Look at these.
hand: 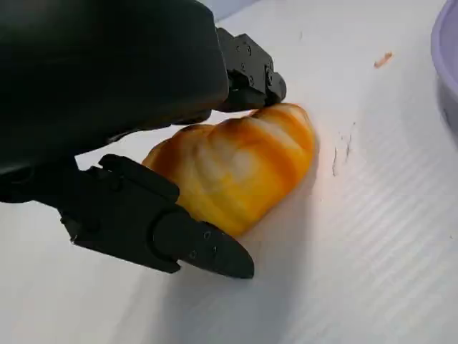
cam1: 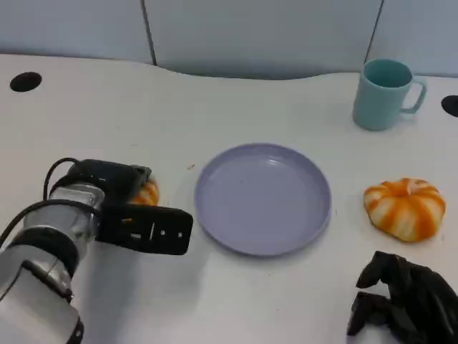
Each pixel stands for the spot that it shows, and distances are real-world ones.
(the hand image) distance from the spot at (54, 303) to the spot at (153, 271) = 8.4 centimeters
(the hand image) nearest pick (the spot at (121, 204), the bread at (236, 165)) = the spot at (121, 204)
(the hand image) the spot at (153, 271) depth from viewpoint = 15.5 centimeters
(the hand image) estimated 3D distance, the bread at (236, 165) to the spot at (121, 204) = 5.2 centimeters
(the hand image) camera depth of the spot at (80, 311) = 16.5 centimeters
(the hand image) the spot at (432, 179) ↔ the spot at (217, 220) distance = 8.8 centimeters
